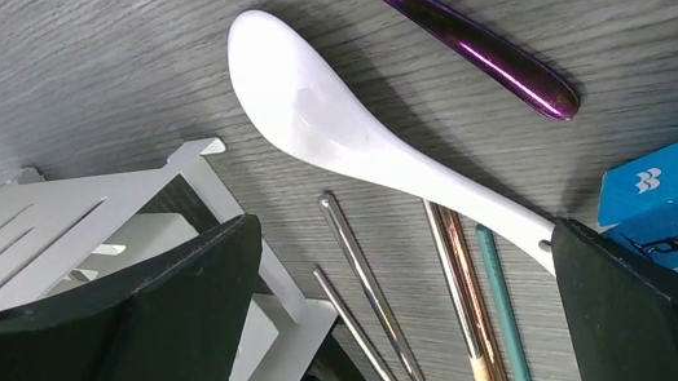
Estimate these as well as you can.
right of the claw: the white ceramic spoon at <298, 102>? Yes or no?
no
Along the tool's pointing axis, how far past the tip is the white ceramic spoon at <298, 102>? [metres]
0.023 metres
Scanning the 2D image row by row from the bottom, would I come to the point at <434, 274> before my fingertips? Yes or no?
yes
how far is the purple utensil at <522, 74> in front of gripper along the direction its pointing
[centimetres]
1.6 centimetres
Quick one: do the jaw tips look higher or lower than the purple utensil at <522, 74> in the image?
lower
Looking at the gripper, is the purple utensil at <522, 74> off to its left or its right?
right
